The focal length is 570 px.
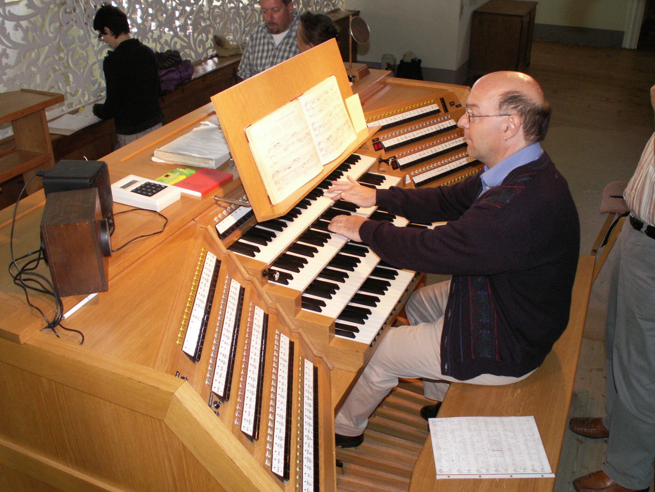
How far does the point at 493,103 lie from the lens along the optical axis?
2.11 metres

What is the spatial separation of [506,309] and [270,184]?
1.08m

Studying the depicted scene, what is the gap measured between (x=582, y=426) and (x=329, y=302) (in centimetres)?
165

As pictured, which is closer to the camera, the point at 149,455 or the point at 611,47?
the point at 149,455

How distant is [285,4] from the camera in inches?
176

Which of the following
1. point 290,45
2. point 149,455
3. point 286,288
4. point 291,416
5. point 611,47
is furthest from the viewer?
point 611,47

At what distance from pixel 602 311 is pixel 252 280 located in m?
2.77

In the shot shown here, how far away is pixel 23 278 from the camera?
74.0 inches

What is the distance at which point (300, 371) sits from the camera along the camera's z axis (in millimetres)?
2141

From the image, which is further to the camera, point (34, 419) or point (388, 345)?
point (388, 345)

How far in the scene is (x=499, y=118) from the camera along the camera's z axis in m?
2.11

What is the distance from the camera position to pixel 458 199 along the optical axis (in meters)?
2.64

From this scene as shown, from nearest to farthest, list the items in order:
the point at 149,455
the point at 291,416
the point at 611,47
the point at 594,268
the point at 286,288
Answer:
the point at 149,455 → the point at 291,416 → the point at 286,288 → the point at 594,268 → the point at 611,47

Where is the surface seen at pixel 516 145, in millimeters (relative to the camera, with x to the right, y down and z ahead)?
(713, -377, 2135)

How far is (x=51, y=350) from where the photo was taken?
1612mm

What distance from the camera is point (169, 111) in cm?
548

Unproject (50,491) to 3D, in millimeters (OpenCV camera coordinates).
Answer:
(-967, 853, 1975)

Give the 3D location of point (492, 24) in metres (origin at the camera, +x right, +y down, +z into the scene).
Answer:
(2.38, -3.19, 8.18)

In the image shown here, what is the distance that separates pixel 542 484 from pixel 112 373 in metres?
1.40

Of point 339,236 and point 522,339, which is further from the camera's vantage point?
point 339,236

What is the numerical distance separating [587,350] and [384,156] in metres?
1.77

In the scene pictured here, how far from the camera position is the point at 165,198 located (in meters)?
2.32

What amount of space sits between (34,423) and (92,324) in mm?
379
